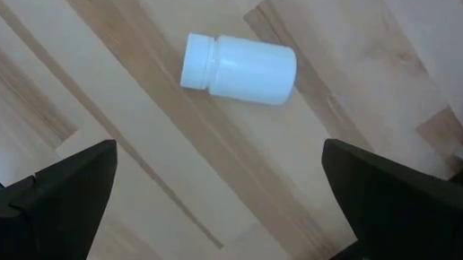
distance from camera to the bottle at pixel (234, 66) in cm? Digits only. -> 17.9
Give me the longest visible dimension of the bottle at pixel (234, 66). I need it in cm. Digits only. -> 6.9
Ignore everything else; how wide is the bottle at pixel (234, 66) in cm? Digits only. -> 3.8
